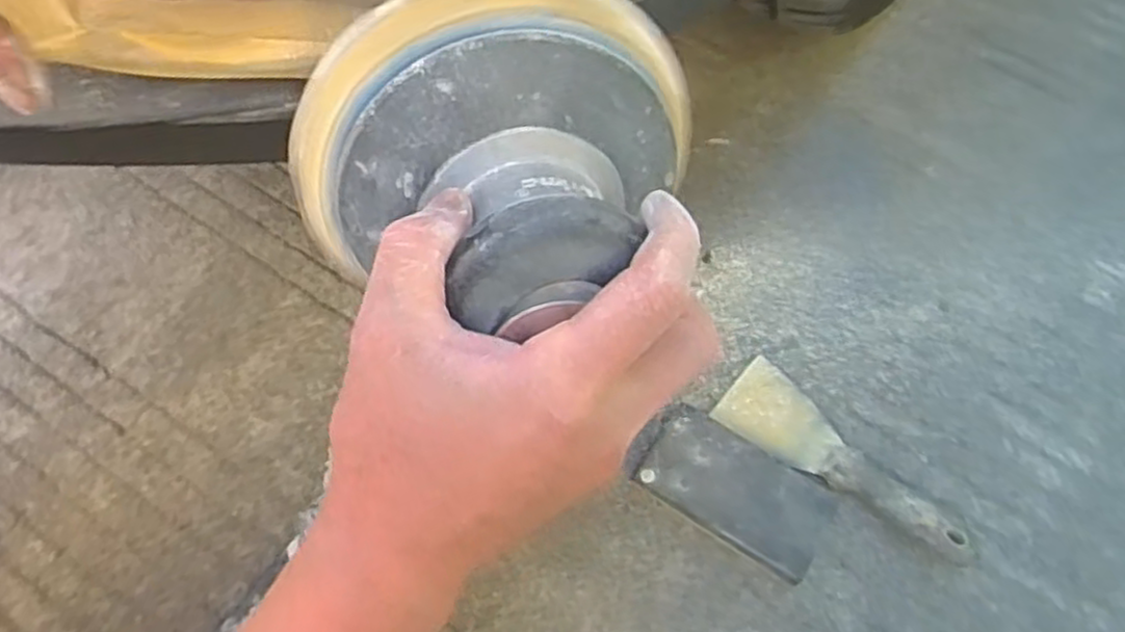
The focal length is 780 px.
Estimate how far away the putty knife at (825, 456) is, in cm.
56.1
